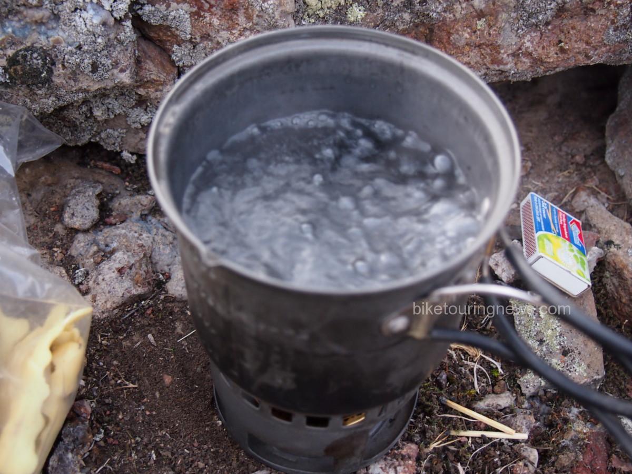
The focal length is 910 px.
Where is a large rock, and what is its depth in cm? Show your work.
Pixel: (559, 344)
Edges: (515, 300), (597, 383)
Size in the image = sqrt((597 - 515)^2 + (383 - 300)^2) = 117 px
Actual size: about 5.7 cm
Distance = focal length * actual size / size in the image = 910 * 5.7 / 117 = 44.3 cm
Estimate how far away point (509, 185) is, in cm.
29.6
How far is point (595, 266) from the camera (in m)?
0.49
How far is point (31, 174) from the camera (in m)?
0.48
